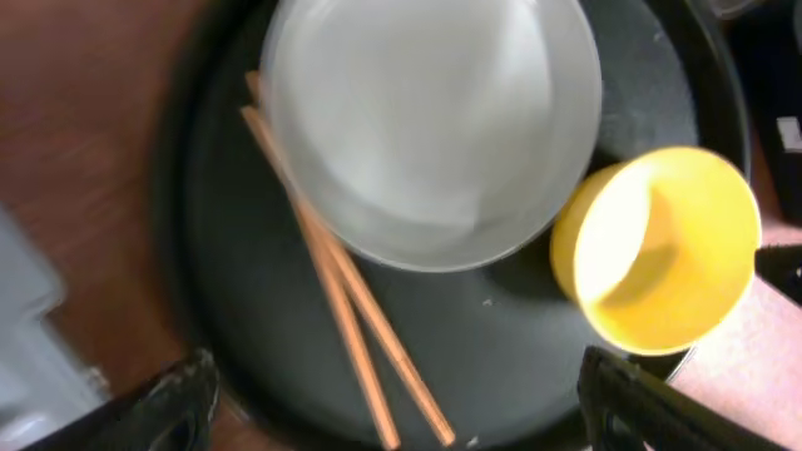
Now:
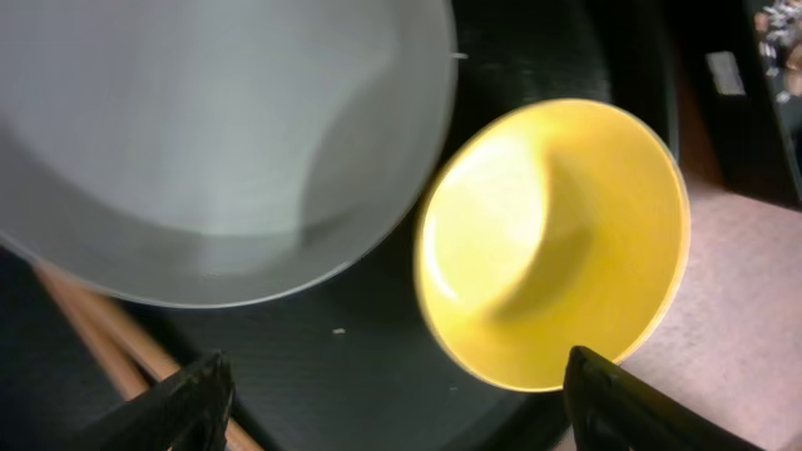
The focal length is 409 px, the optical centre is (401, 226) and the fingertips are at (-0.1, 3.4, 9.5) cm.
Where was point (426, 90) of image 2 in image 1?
[577, 136]
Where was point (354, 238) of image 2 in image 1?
[513, 234]
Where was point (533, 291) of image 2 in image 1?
[628, 288]
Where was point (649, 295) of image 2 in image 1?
[723, 299]
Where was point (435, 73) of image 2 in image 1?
[585, 125]
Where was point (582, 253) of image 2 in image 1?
[668, 263]
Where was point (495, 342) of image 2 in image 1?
[607, 317]
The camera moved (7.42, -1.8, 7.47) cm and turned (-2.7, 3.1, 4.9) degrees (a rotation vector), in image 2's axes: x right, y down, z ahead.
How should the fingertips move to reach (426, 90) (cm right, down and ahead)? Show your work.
Match in image 1: (577, 136)
Lens distortion: small
Without the rotation = (577, 136) rotated by (2.7, -3.1, -4.9) degrees = (544, 104)
Shift in x = 544 - 426 = 118 px
Pixels from centre = 544 - 401 = 143 px
Depth = (focal length * move right - pixels from centre * move ahead) / shift = (409 * 7.42 - 143 * 7.47) / 118 = (3034.78 - 1068.21) / 118 = 1966.57 / 118 = 16.7 cm
Right of the camera = (x - centre x) * depth / focal length = (426 - 401) * 16.7 / 409 = 1.0 cm
Down from the camera = (y - centre y) * depth / focal length = (90 - 226) * 16.7 / 409 = -5.6 cm
From the fingertips = (right, down, depth) - fingertips = (1.0, -5.6, 16.7) - (-0.1, 3.4, 9.5) = (1.1, -9.0, 7.2) cm
Would the fingertips close on that exact spot? no
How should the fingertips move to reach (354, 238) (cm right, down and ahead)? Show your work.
Match in image 1: (513, 234)
Lens distortion: small
Without the rotation = (513, 234) rotated by (2.7, -3.1, -4.9) degrees = (489, 206)
Shift in x = 489 - 354 = 135 px
Pixels from centre = 489 - 401 = 88 px
Depth = (focal length * move right - pixels from centre * move ahead) / shift = (409 * 7.42 - 88 * 7.47) / 135 = (3034.78 - 657.36) / 135 = 2377.42 / 135 = 17.6 cm
Right of the camera = (x - centre x) * depth / focal length = (354 - 401) * 17.6 / 409 = -2.0 cm
Down from the camera = (y - centre y) * depth / focal length = (238 - 226) * 17.6 / 409 = 0.5 cm
From the fingertips = (right, down, depth) - fingertips = (-2.0, 0.5, 17.6) - (-0.1, 3.4, 9.5) = (-1.9, -2.9, 8.1) cm
Would the fingertips close on that exact spot? no
